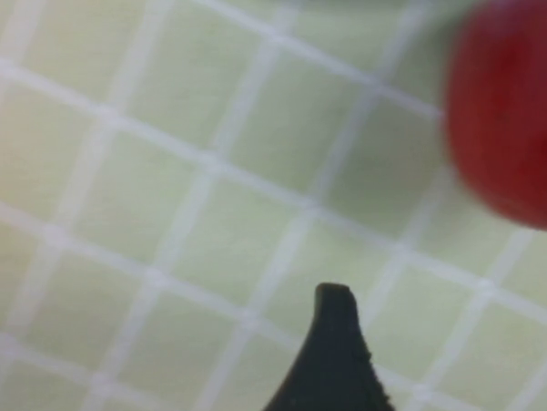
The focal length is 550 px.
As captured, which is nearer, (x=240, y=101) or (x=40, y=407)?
(x=240, y=101)

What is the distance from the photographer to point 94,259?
204 mm

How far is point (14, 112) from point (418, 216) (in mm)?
148

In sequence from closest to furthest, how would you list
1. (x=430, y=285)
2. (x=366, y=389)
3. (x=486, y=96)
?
(x=366, y=389) < (x=486, y=96) < (x=430, y=285)

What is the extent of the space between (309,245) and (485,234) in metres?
0.065

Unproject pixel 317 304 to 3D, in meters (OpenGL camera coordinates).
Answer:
(0.008, -0.018, -0.100)

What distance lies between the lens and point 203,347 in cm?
21.2

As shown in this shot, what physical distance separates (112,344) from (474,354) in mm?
140

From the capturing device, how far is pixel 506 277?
209 millimetres

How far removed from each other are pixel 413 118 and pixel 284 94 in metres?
0.046

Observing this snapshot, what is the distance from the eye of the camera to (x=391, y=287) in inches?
8.21

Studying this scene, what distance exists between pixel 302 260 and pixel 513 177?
3.34 inches

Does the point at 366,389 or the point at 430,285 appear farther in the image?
the point at 430,285

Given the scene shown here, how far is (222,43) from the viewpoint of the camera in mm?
187

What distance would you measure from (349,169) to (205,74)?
0.200 ft

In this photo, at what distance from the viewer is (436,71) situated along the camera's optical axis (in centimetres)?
19.0

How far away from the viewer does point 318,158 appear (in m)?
0.197

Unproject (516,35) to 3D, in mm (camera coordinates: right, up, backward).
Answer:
(62, 43, -142)

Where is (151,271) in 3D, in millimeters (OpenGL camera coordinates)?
(-46, -25, -205)

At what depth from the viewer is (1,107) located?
19.1cm

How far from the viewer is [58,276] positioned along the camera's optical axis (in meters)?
0.205

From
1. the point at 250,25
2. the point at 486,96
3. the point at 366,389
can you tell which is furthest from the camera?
the point at 250,25

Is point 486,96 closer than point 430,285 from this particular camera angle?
Yes
